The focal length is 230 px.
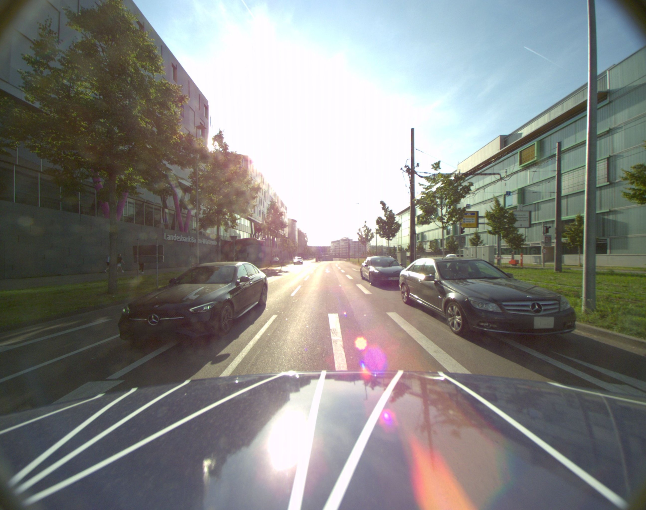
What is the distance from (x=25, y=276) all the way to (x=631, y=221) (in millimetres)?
59503

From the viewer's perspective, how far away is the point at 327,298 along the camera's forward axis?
8874mm

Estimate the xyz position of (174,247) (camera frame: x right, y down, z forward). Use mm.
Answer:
(-19623, -1358, 29664)

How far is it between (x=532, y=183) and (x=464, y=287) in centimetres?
5251

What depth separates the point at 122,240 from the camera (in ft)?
72.9

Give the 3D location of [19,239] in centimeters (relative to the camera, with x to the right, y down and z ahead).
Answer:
(-1977, -117, 1471)

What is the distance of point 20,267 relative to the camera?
14.8 m

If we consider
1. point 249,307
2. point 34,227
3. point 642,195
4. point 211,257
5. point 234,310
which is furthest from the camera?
point 211,257

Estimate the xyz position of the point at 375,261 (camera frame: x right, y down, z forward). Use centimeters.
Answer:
(282, 22, 1250)

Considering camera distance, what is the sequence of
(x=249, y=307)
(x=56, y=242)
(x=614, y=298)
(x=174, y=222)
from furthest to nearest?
(x=174, y=222) → (x=56, y=242) → (x=614, y=298) → (x=249, y=307)

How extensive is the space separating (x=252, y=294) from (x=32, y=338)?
4.90m

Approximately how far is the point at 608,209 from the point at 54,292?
55.0 meters

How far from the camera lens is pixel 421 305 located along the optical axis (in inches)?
223

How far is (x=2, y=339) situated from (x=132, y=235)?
22.4 meters

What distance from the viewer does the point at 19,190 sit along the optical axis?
16.2 metres

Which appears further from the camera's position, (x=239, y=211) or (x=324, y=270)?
(x=324, y=270)

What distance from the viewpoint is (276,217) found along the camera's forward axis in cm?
3848

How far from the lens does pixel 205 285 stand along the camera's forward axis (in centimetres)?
649

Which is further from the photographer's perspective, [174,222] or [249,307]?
[174,222]

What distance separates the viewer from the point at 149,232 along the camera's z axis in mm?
25558

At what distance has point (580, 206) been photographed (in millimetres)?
33707

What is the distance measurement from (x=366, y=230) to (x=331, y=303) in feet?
88.0

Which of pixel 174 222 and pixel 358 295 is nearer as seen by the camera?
pixel 358 295
